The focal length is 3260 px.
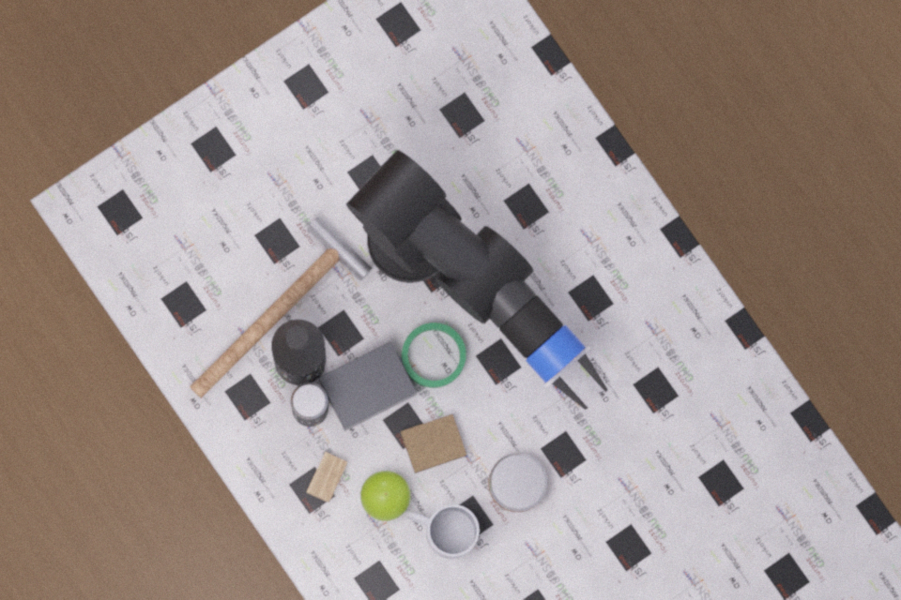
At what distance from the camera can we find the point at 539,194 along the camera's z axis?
480.5cm

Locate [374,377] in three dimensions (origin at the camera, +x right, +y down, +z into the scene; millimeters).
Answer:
(-110, 112, 4714)

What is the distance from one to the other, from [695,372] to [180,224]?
0.79 m

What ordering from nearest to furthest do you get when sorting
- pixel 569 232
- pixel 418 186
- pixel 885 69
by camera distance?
pixel 418 186 < pixel 569 232 < pixel 885 69

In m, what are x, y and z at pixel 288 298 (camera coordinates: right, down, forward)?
(-0.236, -0.002, 4.749)

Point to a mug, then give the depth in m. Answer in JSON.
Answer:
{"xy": [449, 531], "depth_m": 4.735}

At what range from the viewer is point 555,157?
481.2 cm

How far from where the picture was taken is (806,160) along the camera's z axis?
5.78 metres

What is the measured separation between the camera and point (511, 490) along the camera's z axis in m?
4.71

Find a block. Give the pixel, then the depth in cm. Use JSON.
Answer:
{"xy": [327, 477], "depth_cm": 471.7}

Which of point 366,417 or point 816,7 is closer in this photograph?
point 366,417

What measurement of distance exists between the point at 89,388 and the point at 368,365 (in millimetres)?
1099

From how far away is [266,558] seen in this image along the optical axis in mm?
5660

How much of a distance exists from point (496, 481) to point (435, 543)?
12.8cm

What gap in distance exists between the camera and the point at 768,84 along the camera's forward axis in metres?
5.79

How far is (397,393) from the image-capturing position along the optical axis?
4712 mm

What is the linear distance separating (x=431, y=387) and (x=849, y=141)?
4.354ft

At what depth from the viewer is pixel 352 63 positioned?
15.815 ft

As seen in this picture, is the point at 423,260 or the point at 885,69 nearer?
the point at 423,260
